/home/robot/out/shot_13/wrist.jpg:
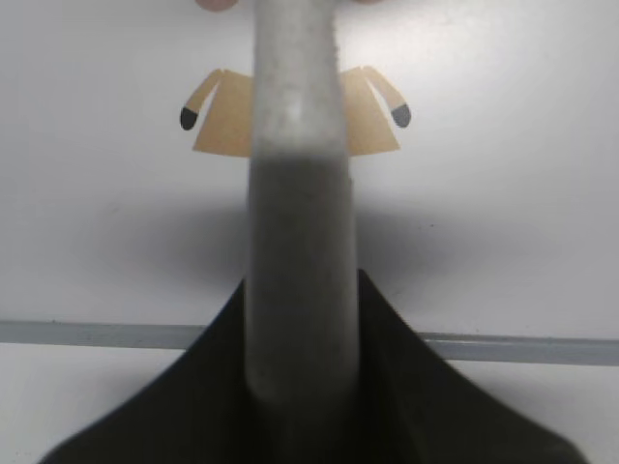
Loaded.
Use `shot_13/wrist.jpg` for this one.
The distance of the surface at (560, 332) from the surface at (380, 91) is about 0.087 m.
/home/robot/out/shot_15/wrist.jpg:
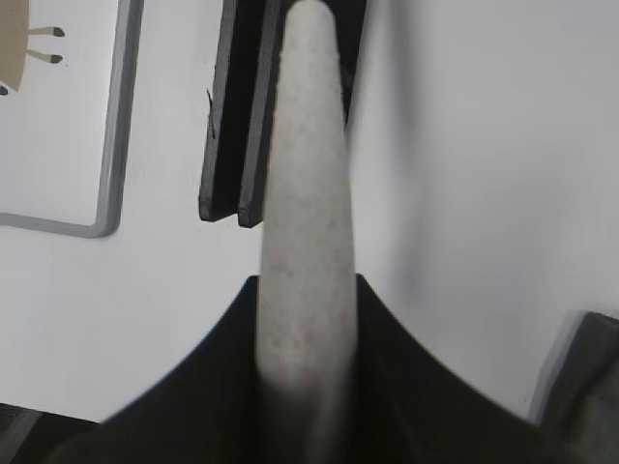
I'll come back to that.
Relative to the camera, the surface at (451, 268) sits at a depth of 0.291 m.
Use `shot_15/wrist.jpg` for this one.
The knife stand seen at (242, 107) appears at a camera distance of 0.181 m.
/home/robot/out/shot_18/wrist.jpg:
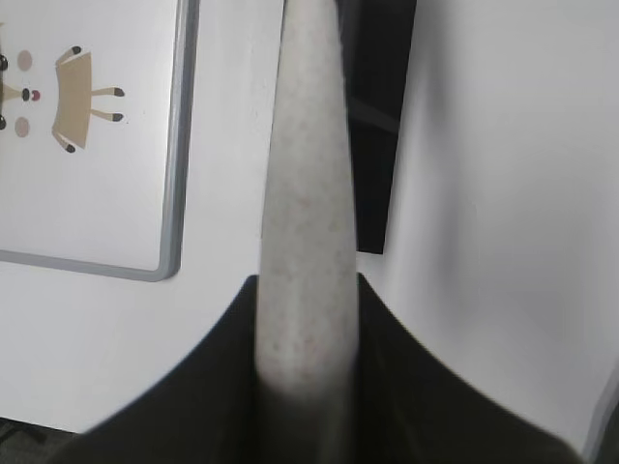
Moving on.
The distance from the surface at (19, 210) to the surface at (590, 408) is 0.391 m.
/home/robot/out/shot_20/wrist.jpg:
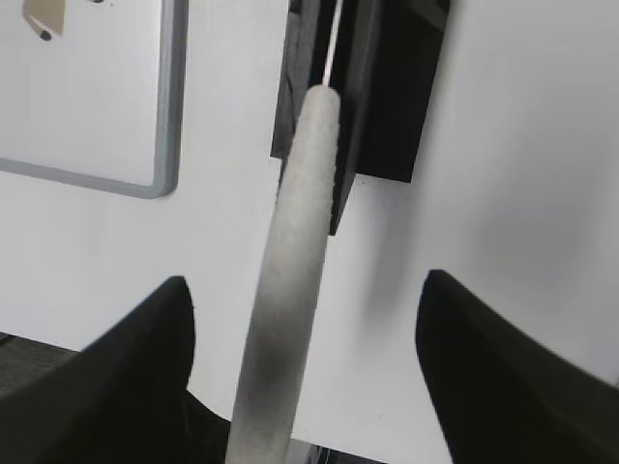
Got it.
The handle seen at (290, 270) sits 0.130 m from the camera.
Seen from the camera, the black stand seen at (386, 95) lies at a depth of 0.245 m.
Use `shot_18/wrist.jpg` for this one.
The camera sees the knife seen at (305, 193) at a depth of 0.087 m.
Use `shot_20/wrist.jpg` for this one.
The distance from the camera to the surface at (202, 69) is 0.262 m.
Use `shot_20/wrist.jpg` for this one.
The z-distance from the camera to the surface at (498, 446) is 0.081 m.
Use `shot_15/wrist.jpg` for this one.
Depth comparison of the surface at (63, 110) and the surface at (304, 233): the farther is the surface at (63, 110).
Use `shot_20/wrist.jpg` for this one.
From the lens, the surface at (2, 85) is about 0.277 m away.
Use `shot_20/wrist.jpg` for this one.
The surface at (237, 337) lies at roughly 0.308 m from the camera.
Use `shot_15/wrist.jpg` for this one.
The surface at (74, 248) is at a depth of 0.305 m.
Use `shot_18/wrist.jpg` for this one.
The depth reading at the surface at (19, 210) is 0.326 m.
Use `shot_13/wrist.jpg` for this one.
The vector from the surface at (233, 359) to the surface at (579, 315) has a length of 0.105 m.
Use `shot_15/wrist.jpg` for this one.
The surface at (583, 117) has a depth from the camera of 0.278 m.
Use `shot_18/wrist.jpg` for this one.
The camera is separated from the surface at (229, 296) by 0.318 m.
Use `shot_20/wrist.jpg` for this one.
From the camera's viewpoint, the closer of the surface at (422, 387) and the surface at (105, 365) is the surface at (105, 365).
